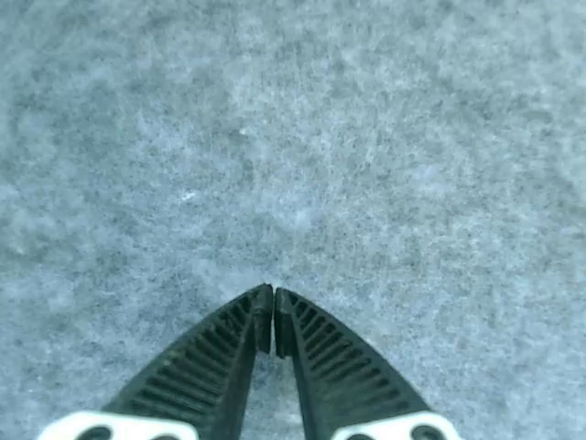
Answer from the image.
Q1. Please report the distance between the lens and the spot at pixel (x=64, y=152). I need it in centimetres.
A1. I'd say 14.3 centimetres.

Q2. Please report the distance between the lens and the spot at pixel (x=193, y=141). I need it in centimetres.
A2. I'd say 14.2 centimetres.

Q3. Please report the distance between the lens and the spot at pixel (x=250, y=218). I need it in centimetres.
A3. I'd say 13.8 centimetres.

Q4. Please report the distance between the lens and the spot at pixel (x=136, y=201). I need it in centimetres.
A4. I'd say 14.0 centimetres.

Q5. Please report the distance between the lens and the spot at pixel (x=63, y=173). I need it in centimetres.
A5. I'd say 14.2 centimetres.

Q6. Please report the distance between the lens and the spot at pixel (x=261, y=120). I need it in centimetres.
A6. I'd say 14.3 centimetres.

